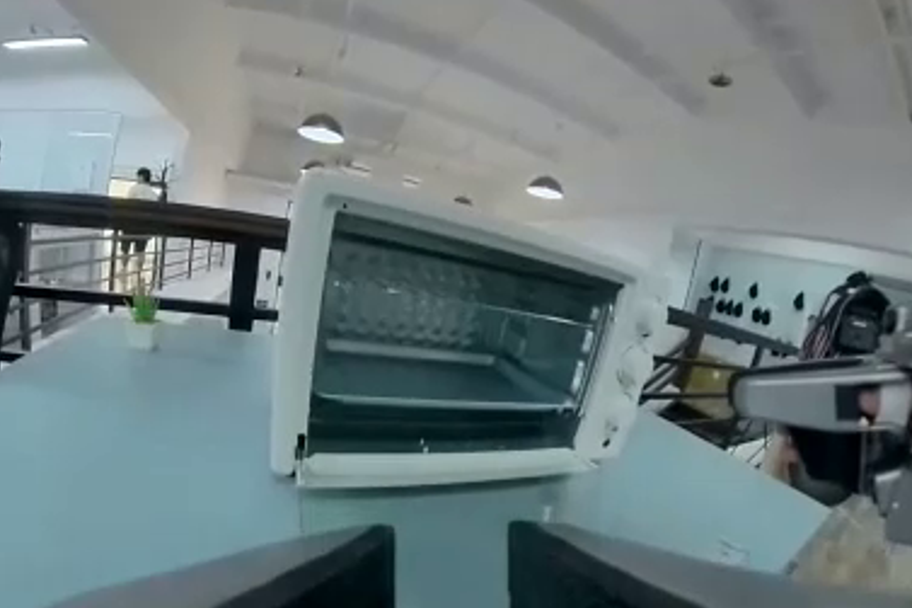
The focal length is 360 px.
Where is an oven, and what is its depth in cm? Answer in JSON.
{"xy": [448, 357], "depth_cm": 57.2}
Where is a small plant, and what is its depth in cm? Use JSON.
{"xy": [143, 306], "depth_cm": 49.4}
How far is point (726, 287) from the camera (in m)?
5.253
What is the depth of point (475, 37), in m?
3.304
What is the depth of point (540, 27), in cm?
300.7
